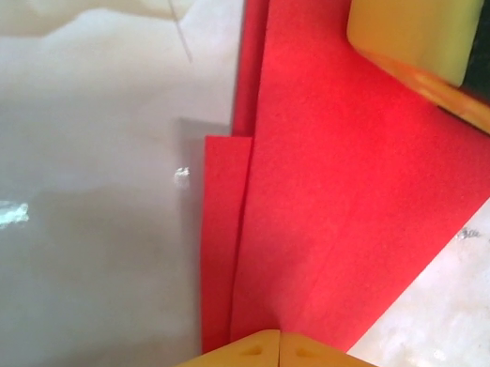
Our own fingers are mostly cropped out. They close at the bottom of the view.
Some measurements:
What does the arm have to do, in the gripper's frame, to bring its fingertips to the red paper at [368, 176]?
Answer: 2.4 cm to the right; 3.7 cm up; 2.7 cm forward
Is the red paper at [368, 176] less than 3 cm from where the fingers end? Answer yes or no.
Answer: No
